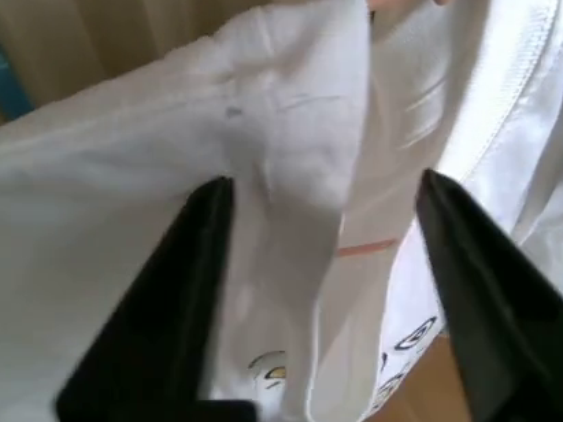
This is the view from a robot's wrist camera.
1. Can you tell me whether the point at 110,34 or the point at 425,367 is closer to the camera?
point at 110,34
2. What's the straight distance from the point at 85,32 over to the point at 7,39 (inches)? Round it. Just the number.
4
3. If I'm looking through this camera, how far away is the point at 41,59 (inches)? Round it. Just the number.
23
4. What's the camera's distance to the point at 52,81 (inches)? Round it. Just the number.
24
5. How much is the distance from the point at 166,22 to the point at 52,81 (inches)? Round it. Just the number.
7
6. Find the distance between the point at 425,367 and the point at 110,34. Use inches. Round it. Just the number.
45
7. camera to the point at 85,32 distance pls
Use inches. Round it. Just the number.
23
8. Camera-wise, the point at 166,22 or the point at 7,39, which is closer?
point at 7,39
